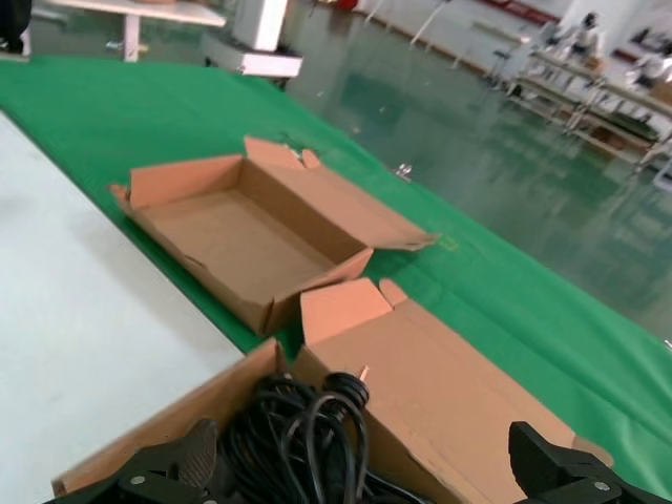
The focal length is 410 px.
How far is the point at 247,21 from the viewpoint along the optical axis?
9.387 ft

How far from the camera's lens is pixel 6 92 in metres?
0.612

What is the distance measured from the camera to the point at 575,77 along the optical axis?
18.043 ft

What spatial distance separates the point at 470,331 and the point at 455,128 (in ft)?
14.143

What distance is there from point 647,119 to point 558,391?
6280 millimetres

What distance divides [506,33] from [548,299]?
6505mm

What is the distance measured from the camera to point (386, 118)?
399.4 centimetres

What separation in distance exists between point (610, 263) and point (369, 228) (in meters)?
3.244

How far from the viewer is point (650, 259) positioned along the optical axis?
3.457 meters

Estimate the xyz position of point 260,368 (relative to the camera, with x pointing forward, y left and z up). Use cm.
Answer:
(33.8, 6.4, -9.3)

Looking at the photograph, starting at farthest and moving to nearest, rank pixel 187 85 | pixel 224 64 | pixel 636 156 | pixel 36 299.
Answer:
pixel 636 156, pixel 224 64, pixel 187 85, pixel 36 299

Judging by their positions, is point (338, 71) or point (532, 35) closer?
point (338, 71)

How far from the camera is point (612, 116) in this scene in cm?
531.7

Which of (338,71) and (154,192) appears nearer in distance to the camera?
(154,192)

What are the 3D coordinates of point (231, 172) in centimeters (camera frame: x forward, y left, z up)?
(59.0, 15.3, 11.8)

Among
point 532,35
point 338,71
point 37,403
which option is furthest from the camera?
point 532,35

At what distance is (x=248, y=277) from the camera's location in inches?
18.55

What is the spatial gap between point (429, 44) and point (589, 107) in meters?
2.653

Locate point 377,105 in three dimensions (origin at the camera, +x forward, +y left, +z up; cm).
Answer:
(417.5, -39.9, 151.7)

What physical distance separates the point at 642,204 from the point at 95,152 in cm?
546.2

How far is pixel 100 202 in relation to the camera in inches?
19.37

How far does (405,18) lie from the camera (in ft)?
21.735

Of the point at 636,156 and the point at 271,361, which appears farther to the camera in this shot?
the point at 636,156
